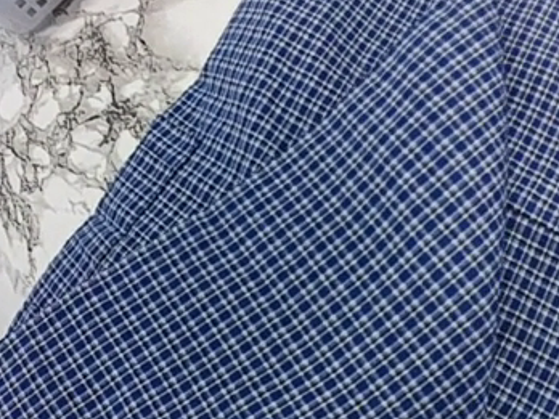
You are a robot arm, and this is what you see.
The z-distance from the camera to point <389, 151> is 21.4 cm.
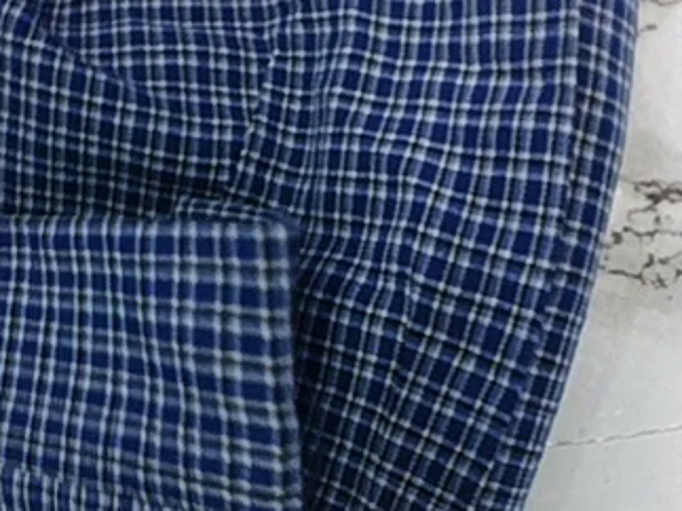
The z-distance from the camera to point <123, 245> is 12.9 cm.
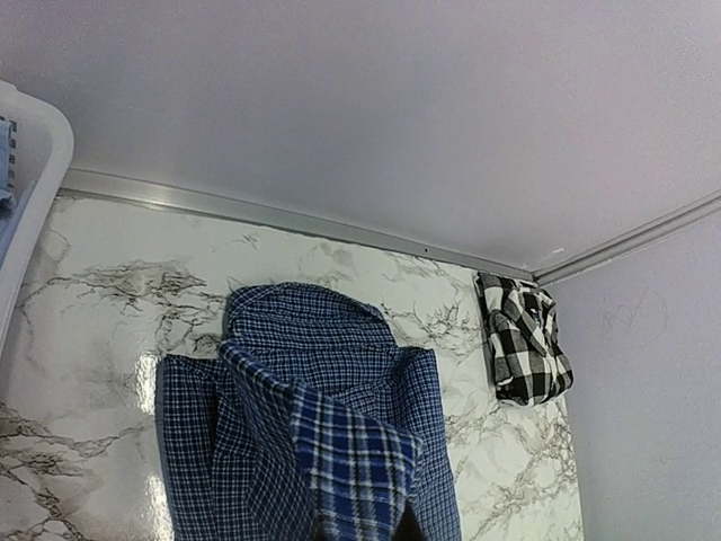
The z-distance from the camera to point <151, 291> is 27.5 cm.
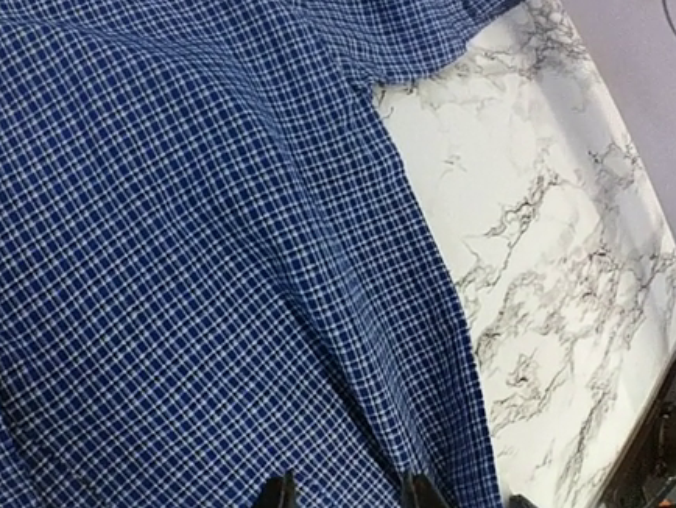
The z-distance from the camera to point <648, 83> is 44.3 cm.
